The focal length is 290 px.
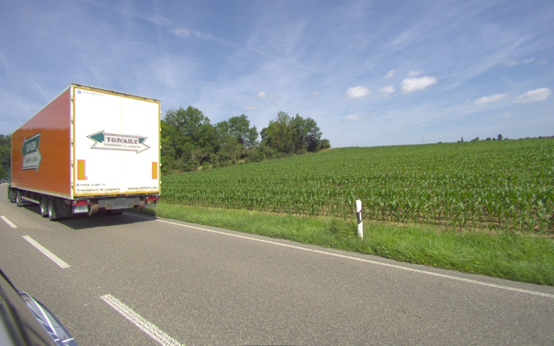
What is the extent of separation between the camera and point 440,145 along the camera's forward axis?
62581 mm

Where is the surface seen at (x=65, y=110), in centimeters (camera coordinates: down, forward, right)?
(-174, 836, -602)

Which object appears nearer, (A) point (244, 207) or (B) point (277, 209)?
(B) point (277, 209)

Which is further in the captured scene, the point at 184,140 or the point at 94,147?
the point at 184,140

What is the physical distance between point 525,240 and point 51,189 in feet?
42.1

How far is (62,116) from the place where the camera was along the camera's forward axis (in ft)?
28.0

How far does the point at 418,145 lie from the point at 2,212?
248 ft

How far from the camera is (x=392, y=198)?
11825mm

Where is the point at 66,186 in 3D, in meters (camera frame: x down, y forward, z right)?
(0.41, 8.09, -5.80)

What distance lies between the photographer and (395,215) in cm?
1030

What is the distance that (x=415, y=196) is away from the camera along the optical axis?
417 inches

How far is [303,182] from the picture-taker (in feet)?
70.4

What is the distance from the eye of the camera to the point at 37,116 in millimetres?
11159

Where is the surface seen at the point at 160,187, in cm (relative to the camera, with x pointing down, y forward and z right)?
(42, 813, -317)

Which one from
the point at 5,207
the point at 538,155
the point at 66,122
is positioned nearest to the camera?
the point at 66,122

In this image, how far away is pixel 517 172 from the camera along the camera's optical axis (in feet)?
52.0

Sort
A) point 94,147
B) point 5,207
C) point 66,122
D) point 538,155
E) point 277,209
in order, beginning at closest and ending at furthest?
1. point 94,147
2. point 66,122
3. point 277,209
4. point 5,207
5. point 538,155

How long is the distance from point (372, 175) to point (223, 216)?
14.4 meters

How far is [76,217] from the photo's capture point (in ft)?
29.4

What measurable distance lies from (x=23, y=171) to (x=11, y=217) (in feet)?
8.91

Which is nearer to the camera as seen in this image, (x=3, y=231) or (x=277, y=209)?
(x=3, y=231)

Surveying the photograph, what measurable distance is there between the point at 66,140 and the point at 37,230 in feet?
8.83

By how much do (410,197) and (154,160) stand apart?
8.78 m
